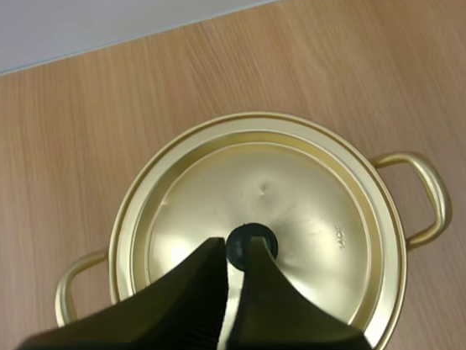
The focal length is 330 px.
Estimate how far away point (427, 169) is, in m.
0.172
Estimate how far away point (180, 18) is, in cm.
29.5
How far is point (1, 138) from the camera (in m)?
0.288
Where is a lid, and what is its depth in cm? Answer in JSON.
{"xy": [277, 172], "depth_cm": 20.1}
